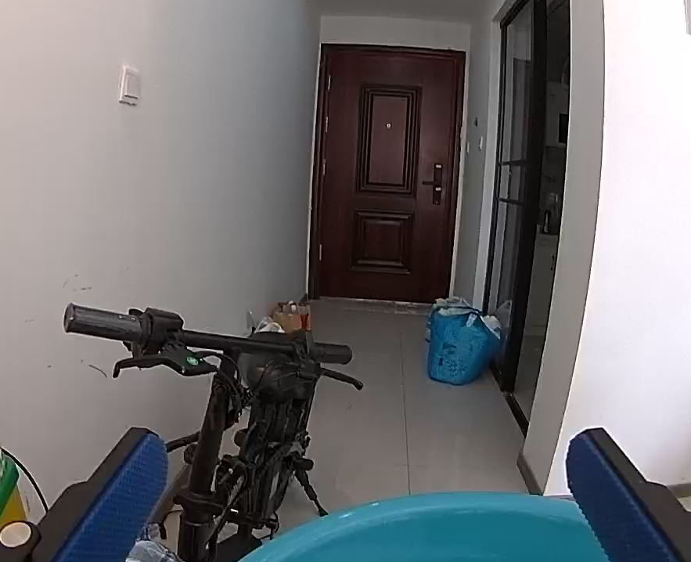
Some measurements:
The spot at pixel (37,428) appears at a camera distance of 0.79 m.
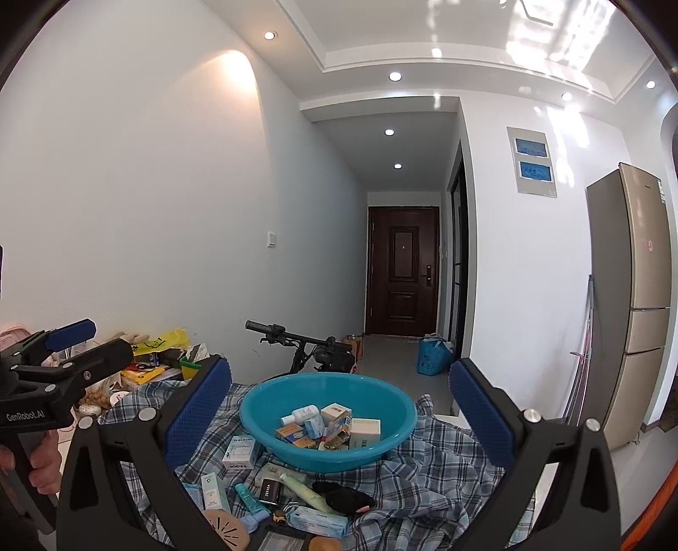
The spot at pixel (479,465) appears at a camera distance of 0.35 m.
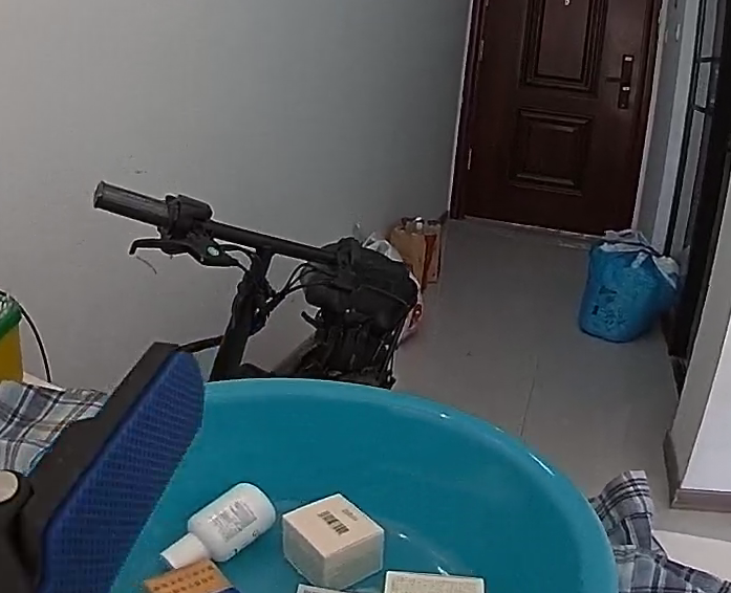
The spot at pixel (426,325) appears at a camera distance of 2.72 m.
